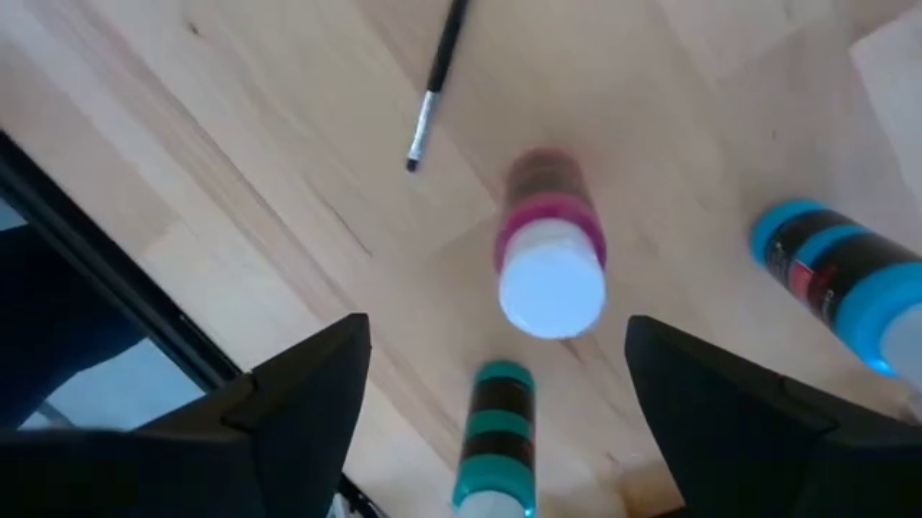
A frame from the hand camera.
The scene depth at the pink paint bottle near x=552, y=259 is 0.114 m.
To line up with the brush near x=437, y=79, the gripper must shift left.
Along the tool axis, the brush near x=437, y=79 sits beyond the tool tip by 0.109 m.
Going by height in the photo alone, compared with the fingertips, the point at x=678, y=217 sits higher.
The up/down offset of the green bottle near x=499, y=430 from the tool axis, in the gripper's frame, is 0.087 m down.
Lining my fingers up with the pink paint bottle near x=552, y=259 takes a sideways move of 0.012 m right.
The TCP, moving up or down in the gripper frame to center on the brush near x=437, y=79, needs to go 0.056 m up.
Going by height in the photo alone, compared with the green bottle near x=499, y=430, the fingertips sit higher.
